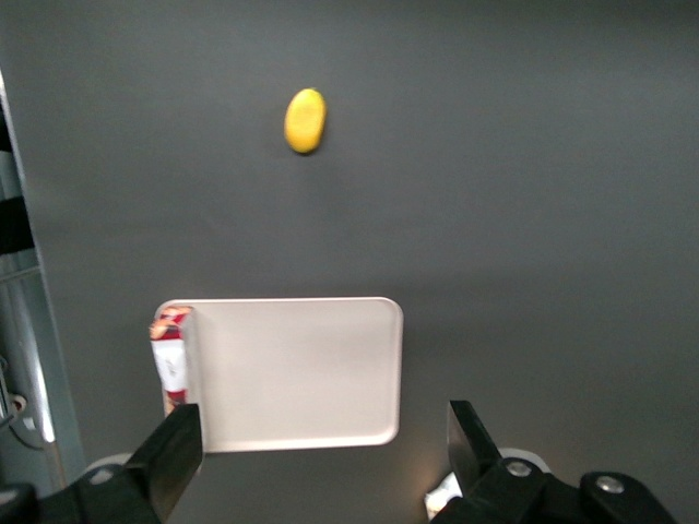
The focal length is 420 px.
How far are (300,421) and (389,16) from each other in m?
0.615

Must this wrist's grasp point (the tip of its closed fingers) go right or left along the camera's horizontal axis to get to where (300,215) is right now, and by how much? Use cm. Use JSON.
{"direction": "left", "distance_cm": 6.3}

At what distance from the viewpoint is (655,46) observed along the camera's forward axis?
60.8cm

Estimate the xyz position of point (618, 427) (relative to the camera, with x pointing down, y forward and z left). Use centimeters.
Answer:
(28.2, 74.3, -47.0)

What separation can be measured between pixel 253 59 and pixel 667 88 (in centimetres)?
59.9

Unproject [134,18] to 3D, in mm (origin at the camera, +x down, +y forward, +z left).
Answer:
(-325, 548, 283)

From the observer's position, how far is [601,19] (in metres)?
0.595

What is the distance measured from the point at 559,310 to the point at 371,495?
447 mm

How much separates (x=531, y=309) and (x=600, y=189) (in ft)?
0.694

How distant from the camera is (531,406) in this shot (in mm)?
721

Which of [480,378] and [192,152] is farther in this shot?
[480,378]

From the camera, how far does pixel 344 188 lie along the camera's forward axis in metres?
0.615

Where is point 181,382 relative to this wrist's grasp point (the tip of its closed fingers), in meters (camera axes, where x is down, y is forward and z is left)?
(0.105, 0.415, 0.222)

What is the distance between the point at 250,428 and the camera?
2.217 feet

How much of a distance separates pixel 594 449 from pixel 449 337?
1.160 feet

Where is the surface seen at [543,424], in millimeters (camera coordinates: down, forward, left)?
(271, 730, -330)

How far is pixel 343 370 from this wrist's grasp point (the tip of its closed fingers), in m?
0.517

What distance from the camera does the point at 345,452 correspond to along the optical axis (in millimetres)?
711

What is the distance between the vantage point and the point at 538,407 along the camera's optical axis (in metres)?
0.722

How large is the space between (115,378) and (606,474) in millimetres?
719

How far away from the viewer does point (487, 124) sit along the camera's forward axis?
2.007ft

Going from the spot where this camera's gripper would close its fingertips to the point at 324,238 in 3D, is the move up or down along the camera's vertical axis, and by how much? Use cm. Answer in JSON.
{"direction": "up", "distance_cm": 9.6}

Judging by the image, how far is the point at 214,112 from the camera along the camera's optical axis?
1.903 ft
